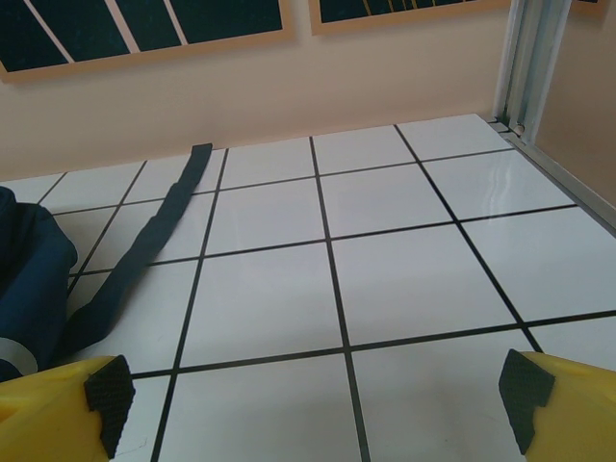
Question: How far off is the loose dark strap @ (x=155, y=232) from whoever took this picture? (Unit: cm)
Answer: I'd say 32.6 cm.

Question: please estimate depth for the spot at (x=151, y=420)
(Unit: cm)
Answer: I'd say 19.7 cm.

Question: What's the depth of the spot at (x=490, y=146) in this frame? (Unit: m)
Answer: The depth is 0.378 m.

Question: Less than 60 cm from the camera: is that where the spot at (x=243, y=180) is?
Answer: yes

